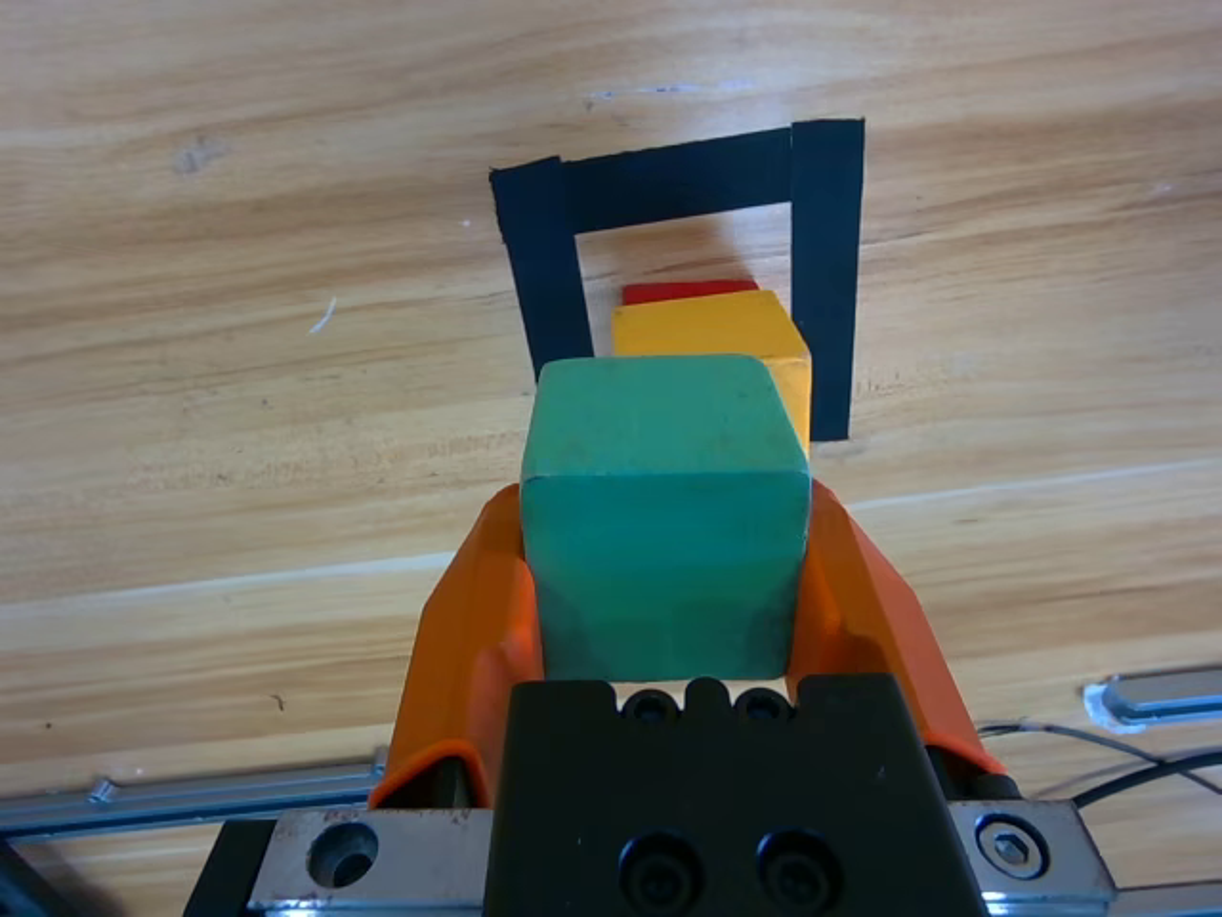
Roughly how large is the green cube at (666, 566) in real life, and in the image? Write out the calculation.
Physical span ≈ 5.4 cm
Edge pixels: (663, 358), (669, 679)
Span in pixels = √((669 − 663)² + (679 − 358)²) = 321 px
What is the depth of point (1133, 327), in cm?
23.6
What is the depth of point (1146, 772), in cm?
36.2
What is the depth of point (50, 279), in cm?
21.9
